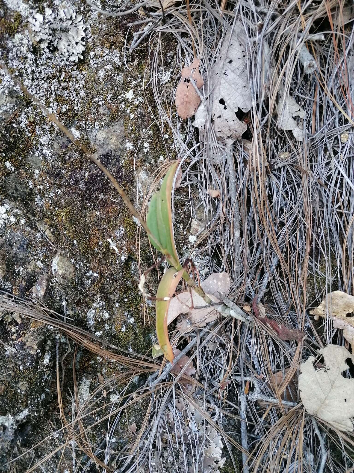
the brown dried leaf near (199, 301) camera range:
279 mm
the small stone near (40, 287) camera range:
274 mm
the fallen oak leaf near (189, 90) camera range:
274 mm
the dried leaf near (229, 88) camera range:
267 mm
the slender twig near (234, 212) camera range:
277 mm
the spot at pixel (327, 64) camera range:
256 mm
